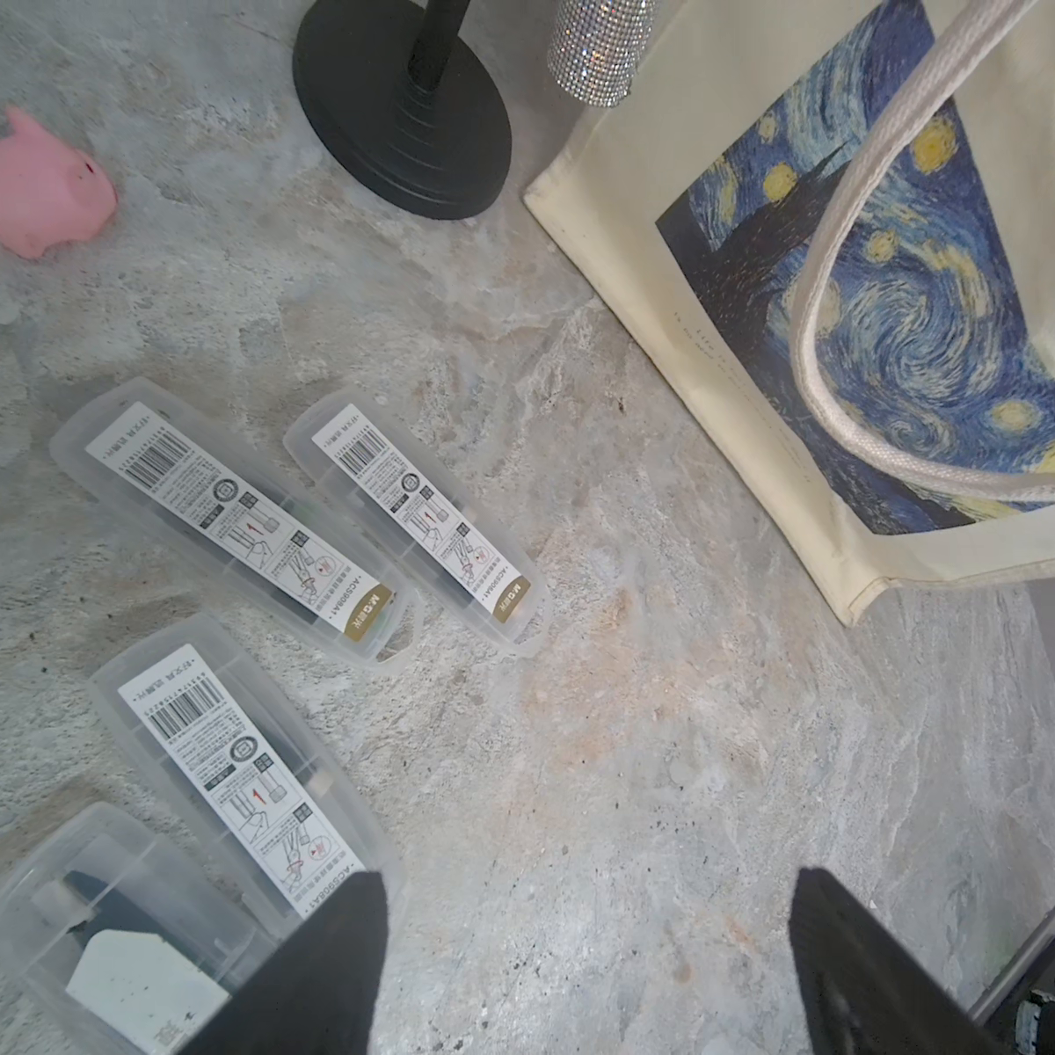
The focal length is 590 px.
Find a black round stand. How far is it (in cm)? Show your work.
Position in the image: (399, 93)
Endpoints: (304, 109), (505, 109)
Size in pixels = 505 - 304 = 201 px
Real size ≈ 10.6 cm
Distance from the camera = focal length · real size / size in pixels = 590 · 10.6 / 201 = 31.1 cm
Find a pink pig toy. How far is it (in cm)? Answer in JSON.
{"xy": [30, 188], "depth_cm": 20.1}
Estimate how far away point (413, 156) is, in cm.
29.8
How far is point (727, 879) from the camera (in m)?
0.328
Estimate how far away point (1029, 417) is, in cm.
24.9
